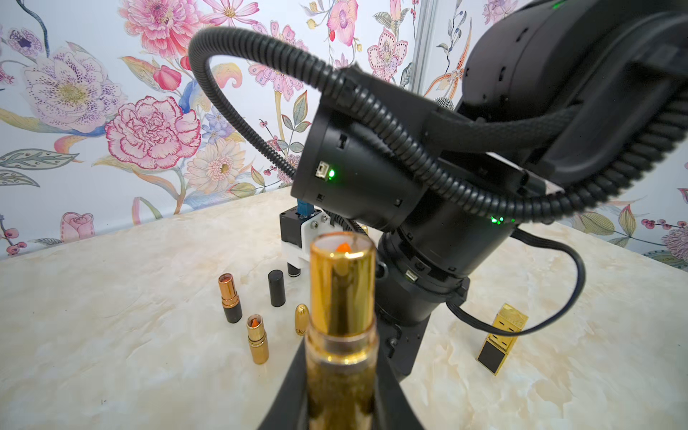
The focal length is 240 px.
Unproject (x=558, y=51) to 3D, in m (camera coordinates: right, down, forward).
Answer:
(0.070, -0.047, 0.077)

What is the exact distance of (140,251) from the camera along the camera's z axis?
42.2cm

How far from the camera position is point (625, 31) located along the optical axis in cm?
6.9

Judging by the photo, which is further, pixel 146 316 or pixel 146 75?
pixel 146 75

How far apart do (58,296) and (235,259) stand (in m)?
0.230

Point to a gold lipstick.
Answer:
(343,294)

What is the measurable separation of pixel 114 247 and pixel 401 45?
0.871 m

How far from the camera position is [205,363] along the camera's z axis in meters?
0.271

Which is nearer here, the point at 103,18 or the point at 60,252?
the point at 103,18

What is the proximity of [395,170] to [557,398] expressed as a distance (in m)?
0.329

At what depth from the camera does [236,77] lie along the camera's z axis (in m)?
0.528

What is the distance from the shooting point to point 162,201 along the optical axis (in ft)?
1.756

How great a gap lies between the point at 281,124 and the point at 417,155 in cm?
59.6

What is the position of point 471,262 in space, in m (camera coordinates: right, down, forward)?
(0.066, 0.025, 0.121)

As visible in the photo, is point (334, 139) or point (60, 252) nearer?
point (334, 139)

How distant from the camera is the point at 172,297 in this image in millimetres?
345

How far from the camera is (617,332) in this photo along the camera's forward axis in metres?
0.326

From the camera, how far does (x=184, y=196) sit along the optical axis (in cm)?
55.7
